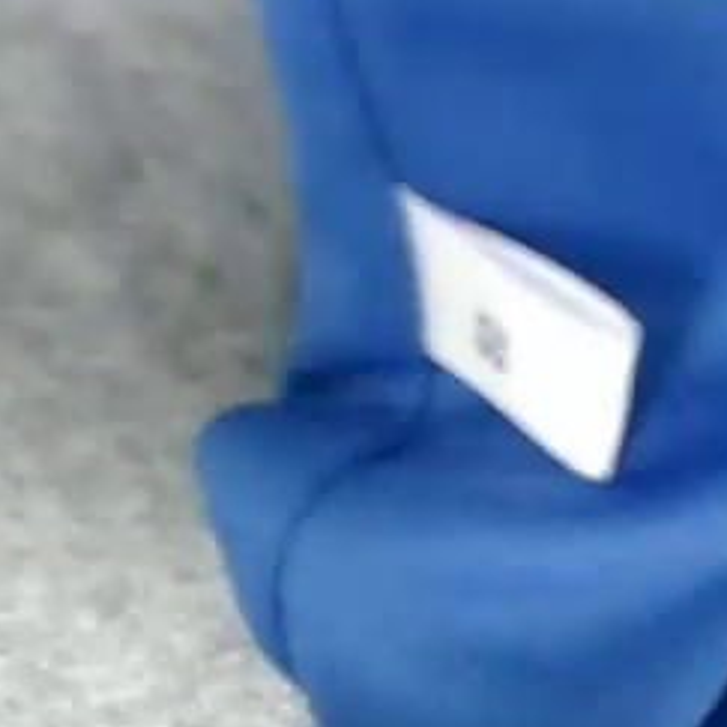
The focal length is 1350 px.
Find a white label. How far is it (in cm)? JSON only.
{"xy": [519, 333], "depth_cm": 8.7}
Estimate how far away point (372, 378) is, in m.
0.10
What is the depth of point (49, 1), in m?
0.08
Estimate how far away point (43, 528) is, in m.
0.11
